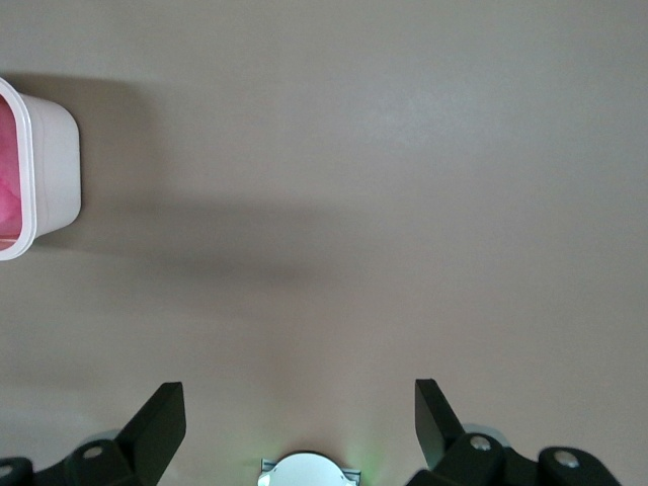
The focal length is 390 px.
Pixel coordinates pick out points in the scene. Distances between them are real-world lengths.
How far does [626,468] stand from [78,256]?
1.021 m

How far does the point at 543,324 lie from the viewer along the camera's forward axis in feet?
2.084

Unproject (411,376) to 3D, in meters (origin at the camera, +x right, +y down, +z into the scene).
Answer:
(0.146, 0.226, 0.672)

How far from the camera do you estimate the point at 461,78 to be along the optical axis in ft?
1.831

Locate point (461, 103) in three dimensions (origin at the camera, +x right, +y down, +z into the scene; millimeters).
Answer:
(196, -205, 566)

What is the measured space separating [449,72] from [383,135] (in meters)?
0.126

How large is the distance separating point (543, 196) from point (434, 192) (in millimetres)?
163

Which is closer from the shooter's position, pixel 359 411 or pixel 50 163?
pixel 50 163

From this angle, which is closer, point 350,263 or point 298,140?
point 298,140

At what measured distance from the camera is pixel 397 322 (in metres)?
0.651

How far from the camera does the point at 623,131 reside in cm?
55.9

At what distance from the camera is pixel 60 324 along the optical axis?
27.34 inches

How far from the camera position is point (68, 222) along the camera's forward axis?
61.1cm

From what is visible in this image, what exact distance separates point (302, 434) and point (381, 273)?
1.114 feet

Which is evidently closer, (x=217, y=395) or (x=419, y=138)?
(x=419, y=138)

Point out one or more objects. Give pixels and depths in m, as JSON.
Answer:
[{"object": "box", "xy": [46, 167], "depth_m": 0.523}]

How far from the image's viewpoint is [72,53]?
1.917ft

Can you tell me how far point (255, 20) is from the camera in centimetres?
55.8
